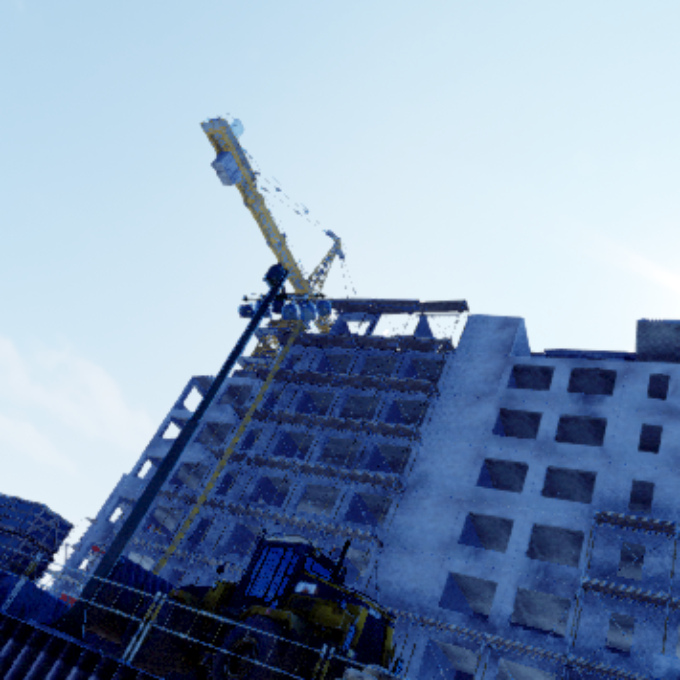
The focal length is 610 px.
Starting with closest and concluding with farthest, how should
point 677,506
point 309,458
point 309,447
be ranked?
point 677,506
point 309,458
point 309,447

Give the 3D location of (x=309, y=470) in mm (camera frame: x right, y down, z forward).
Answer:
(-2068, 9333, 42252)

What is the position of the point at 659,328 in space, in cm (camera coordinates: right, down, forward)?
(2205, -58, 4158)

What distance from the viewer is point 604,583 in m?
28.8

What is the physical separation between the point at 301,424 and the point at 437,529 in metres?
14.5

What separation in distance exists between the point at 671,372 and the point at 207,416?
3503 centimetres

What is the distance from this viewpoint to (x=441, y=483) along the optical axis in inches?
1514

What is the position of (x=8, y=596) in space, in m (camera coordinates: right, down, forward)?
(-7.35, 5.77, 13.35)

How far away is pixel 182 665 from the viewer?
1781cm

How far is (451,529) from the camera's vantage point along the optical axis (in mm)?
35904

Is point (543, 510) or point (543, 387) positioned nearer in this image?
point (543, 510)

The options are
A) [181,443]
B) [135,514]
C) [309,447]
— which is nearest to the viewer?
[135,514]

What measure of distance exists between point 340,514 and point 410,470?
556 cm

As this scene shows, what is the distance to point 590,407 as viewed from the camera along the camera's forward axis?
38380mm

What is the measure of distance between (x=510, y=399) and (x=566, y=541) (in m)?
10.1

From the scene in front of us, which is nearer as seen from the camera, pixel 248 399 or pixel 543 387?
pixel 543 387

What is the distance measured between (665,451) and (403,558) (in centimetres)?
1667

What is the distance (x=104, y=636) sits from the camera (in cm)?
1726

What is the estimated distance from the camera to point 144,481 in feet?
160

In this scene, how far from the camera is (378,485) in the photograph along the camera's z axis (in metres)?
40.2

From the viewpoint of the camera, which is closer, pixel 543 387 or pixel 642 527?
pixel 642 527

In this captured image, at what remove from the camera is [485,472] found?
40294 millimetres

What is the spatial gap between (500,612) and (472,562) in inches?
133
